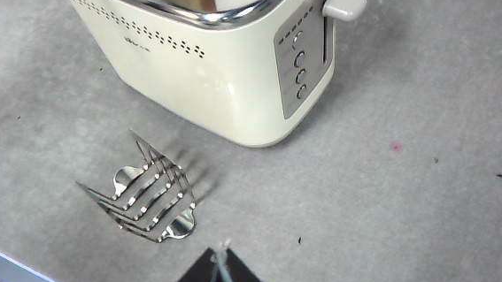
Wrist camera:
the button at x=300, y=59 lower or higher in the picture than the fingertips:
Higher
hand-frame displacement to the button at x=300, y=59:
Right by 63 mm, up by 44 mm, forward by 230 mm
